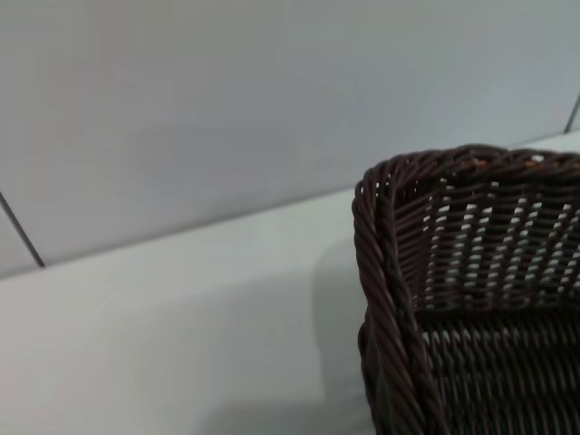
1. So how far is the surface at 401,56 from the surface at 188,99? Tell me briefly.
~16.2 cm
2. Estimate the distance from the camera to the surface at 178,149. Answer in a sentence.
I'd say 42.0 cm.
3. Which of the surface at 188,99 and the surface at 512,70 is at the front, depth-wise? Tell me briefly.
The surface at 188,99, it seems.
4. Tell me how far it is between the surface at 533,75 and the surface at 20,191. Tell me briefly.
Straight line: 42.1 cm.
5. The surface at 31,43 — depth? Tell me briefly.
32.6 cm, roughly.
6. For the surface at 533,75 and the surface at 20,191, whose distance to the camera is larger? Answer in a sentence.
It would be the surface at 533,75.
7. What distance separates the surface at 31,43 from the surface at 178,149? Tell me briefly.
Looks like 12.6 cm.
